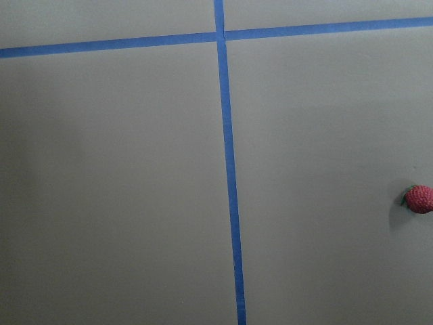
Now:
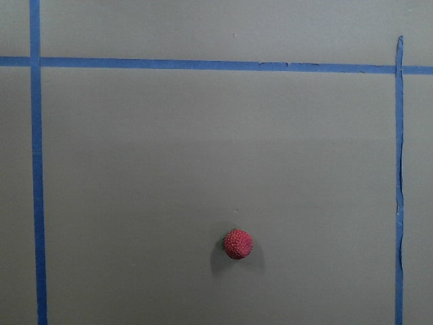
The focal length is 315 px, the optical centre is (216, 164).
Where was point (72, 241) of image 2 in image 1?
[261, 203]
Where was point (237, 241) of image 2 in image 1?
[426, 195]
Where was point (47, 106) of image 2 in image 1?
[234, 78]
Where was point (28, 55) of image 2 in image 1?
[214, 30]
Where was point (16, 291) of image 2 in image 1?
[215, 250]
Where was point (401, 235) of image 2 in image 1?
out of view
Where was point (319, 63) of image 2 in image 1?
out of view
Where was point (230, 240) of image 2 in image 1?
[417, 195]
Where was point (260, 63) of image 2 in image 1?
out of view
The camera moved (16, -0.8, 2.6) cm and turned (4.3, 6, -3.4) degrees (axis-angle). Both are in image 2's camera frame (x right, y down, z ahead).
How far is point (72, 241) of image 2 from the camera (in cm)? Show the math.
Match in image 1: (261, 203)
Lens distortion: small
With the camera's turn undone = (261, 203) rotated by (-4.3, -6, 3.4) degrees = (225, 228)
Shift in x = 225 - 72 = 153 px
Pixels from centre = 225 - 216 = 9 px
Depth = (focal length * move right - pixels from centre * move ahead) / shift = (315 * 16 - 9 * 2.6) / 153 = (5040 - 23.4) / 153 = 5016.6 / 153 = 32.8 cm
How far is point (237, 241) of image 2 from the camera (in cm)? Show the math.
Match in image 1: (426, 195)
Lens distortion: small
With the camera's turn undone = (426, 195) rotated by (-4.3, -6, 3.4) degrees = (381, 227)
Shift in x = 381 - 237 = 144 px
Pixels from centre = 381 - 216 = 165 px
Depth = (focal length * move right - pixels from centre * move ahead) / shift = (315 * 16 - 165 * 2.6) / 144 = (5040 - 429) / 144 = 4611 / 144 = 32.0 cm
